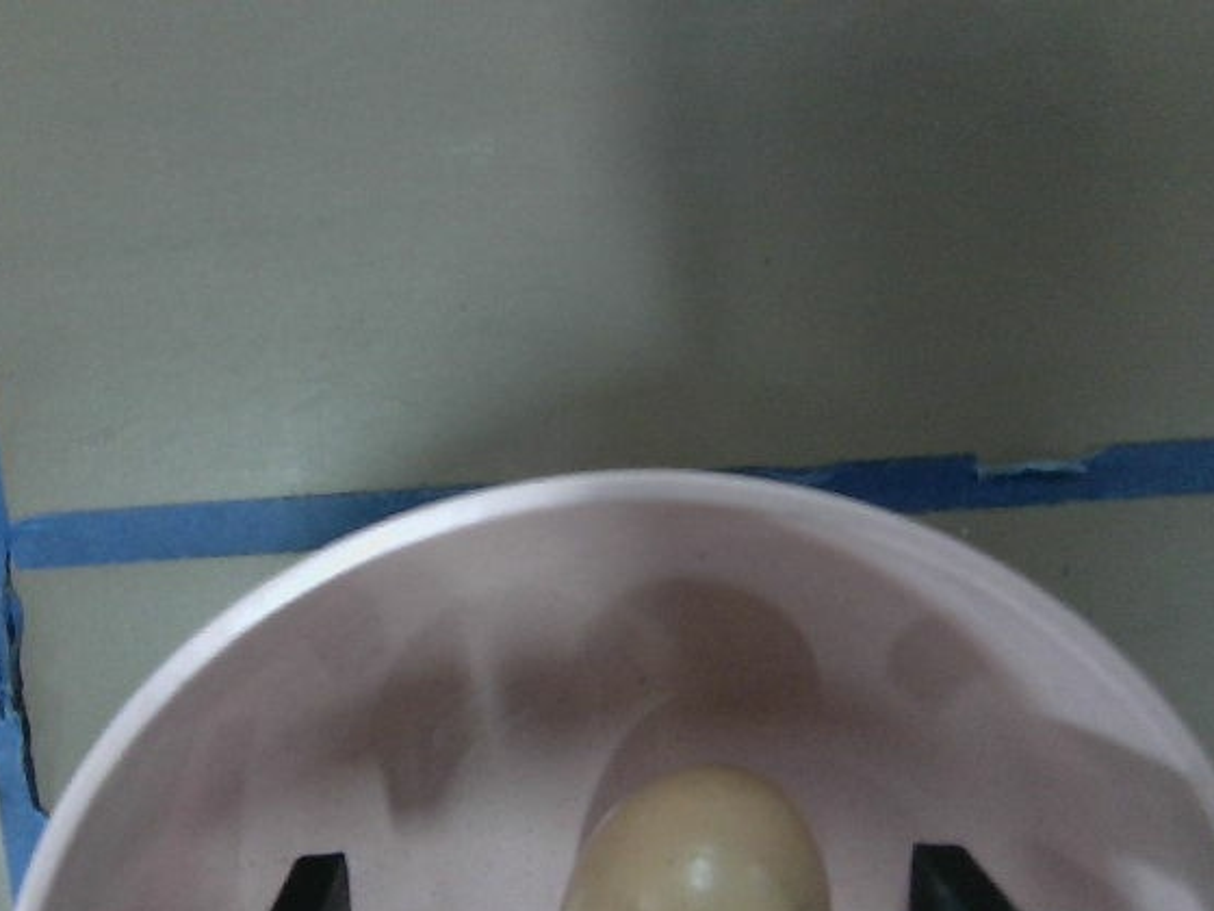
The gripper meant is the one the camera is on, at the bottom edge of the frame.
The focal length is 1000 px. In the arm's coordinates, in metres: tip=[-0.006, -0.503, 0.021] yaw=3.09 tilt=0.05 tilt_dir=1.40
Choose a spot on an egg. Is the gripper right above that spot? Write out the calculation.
Egg: at (696, 899)
Going straight down, the gripper lands at: (623, 884)
Offset right in the picture ≈ 0.010 m
Offset up in the picture ≈ 0.005 m
Picture right, in the arm's axes = (cos(yaw), sin(yaw)) = (cos(3.09), sin(3.09)) = (-0.999, 0.052)
Picture up, in the arm's axes = (-sin(yaw), cos(yaw)) = (-0.052, -0.999)
Move = offset right × picture right + offset up × picture up = 0.010 × (-0.999, 0.052) + 0.005 × (-0.052, -0.999) = (-0.010, -0.004) m
Goal = tip + move = (-0.006, -0.503) + (-0.010, -0.004) = (-0.016, -0.507) m
Length of the move = √((-0.010)² + (-0.004)²) = 0.011 m
Lined up (within 0.02 m)? 0.011 < 0.02, so yes
